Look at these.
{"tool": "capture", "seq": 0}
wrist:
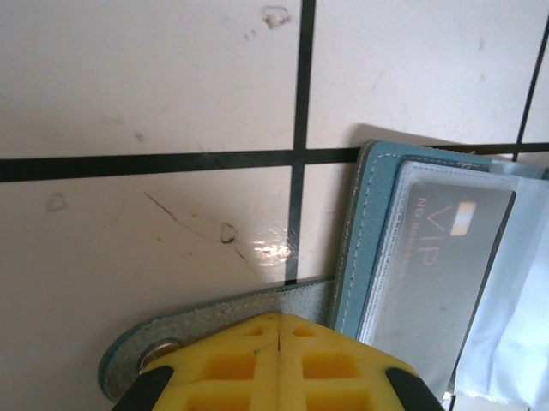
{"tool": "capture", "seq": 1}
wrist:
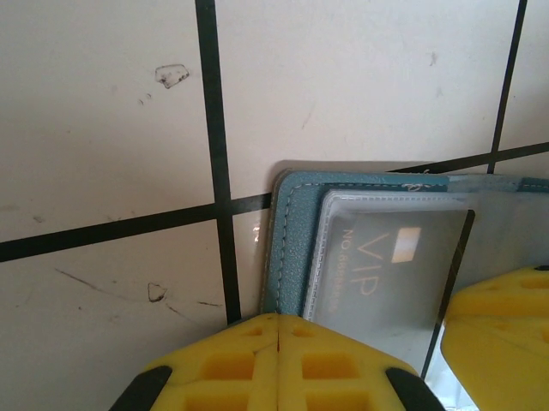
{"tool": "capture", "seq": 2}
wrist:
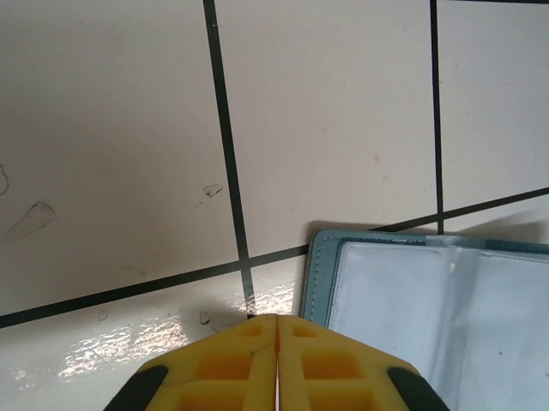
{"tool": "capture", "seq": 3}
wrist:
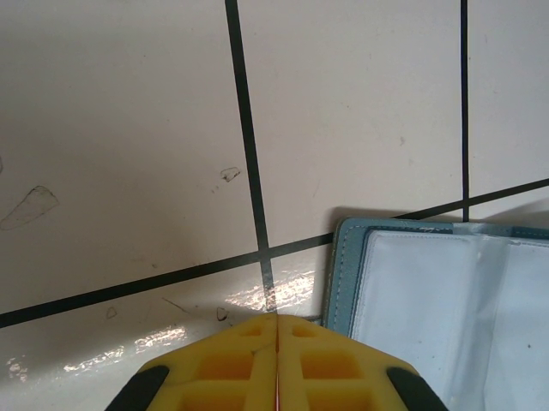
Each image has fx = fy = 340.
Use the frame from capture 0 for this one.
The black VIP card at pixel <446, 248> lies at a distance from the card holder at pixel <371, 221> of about 3cm.
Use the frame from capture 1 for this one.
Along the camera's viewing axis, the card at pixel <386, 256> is 10cm out.
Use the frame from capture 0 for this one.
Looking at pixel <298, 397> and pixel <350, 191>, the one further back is pixel <350, 191>.
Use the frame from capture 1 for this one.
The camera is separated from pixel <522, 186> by 12cm.
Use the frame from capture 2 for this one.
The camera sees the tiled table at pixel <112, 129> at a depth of 11cm.
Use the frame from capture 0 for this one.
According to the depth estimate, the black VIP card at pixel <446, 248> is 10cm from the camera.
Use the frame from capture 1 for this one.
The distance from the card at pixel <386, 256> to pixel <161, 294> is 6cm.
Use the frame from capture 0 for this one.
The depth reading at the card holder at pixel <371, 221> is 9cm.
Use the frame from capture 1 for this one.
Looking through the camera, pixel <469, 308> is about 11cm away.
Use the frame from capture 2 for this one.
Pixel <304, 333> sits 8cm from the camera.
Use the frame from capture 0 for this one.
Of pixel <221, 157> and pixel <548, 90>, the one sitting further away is pixel <548, 90>.
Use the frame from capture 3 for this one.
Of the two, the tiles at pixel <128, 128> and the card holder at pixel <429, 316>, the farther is the card holder.
